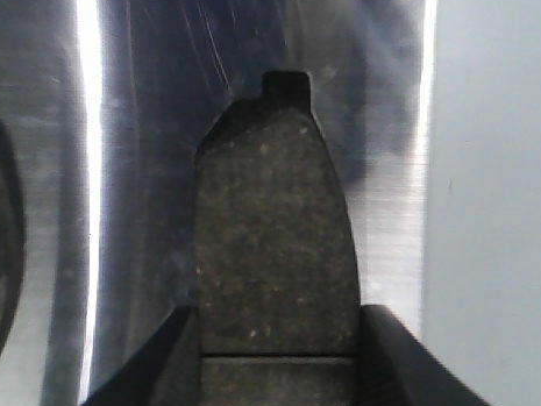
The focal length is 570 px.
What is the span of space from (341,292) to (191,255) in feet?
0.399

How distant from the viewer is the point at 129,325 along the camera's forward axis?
226 mm

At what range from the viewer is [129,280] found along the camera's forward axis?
225mm

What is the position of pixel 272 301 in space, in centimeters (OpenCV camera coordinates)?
(0.0, 1.9, 11.1)

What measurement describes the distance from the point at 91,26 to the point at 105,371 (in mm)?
136

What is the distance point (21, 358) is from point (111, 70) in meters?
0.118

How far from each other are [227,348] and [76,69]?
15.6 centimetres

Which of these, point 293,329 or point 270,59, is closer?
point 293,329

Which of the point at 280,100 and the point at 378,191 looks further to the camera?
the point at 378,191

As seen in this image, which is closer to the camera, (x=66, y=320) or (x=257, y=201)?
(x=257, y=201)

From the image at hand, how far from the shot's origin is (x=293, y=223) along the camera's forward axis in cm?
11.2

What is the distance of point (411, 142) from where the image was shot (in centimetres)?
22.0

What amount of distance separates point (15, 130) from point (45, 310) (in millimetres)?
71

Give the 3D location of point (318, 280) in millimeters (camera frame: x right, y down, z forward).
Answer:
(9, 15, 111)

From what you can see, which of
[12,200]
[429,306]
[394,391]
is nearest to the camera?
[394,391]

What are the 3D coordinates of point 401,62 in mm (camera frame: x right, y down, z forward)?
(50, -54, 219)

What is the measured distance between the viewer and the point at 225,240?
0.370 ft

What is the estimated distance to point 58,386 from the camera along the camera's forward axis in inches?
8.97

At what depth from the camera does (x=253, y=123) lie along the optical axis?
0.377ft

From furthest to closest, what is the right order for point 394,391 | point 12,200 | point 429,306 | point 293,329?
1. point 429,306
2. point 12,200
3. point 293,329
4. point 394,391

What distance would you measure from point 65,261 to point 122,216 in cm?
2.8

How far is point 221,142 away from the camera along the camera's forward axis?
0.375 ft

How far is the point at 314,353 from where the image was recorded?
0.110 m
